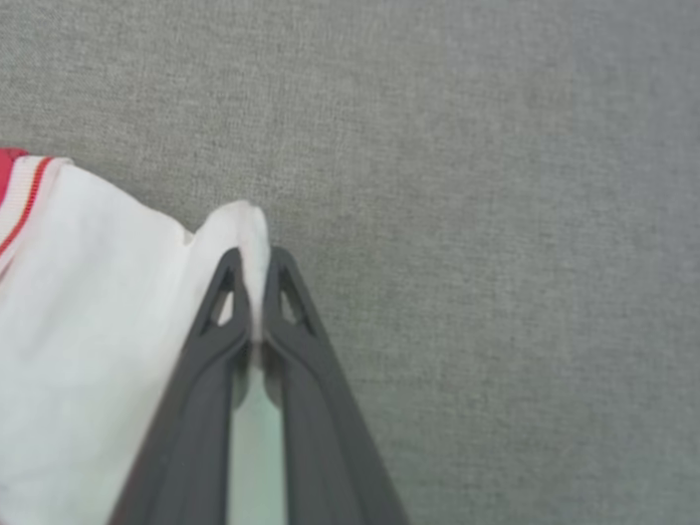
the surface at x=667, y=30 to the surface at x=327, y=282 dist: 18.6 centimeters
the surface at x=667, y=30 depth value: 22.2 centimeters
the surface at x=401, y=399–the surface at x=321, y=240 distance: 5.4 centimeters
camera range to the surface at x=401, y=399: 15.5 centimeters
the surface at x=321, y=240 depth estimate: 15.5 centimeters
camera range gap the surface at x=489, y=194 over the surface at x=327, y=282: 2.3 centimeters
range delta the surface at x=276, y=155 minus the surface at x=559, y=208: -2.9 centimeters
